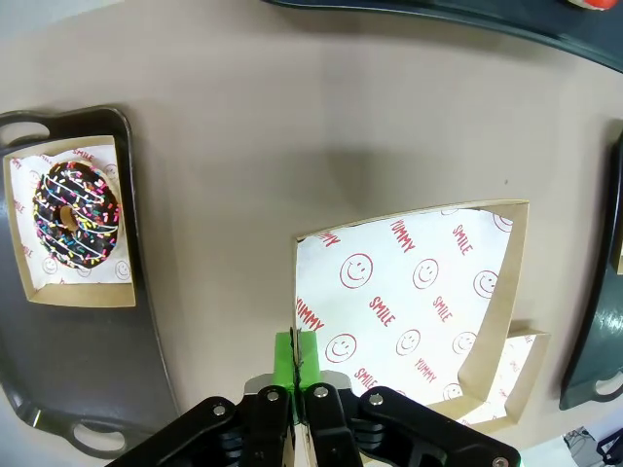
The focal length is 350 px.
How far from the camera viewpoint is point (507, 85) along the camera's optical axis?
27.0 cm

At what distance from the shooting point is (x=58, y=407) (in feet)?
1.130

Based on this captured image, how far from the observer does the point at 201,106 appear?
265 millimetres

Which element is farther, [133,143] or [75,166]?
[133,143]

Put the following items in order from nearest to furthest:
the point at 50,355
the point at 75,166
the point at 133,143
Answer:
the point at 75,166, the point at 133,143, the point at 50,355

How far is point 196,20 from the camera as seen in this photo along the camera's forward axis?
0.244m

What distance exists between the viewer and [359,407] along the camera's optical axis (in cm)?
9.5

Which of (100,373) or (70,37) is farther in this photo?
(100,373)

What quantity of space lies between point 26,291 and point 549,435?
28.76 inches

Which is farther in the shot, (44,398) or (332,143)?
(44,398)

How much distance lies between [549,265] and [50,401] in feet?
2.101

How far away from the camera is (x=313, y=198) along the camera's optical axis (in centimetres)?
29.1

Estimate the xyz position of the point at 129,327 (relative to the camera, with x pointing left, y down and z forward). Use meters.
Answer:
(0.181, 0.090, 0.313)

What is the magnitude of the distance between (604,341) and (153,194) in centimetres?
57.9

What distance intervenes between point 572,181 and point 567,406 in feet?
1.036

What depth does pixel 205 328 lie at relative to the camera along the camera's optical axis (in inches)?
12.57

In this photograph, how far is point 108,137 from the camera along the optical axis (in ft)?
0.785

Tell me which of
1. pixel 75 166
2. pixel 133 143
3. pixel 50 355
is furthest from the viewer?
pixel 50 355

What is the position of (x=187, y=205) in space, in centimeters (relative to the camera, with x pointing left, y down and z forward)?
(10.5, -2.7, 28.7)

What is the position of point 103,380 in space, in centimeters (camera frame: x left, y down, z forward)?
(23.7, 16.4, 33.1)

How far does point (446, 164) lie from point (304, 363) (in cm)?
23.5

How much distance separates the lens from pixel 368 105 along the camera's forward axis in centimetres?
27.2

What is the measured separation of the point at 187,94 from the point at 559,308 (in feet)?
1.483
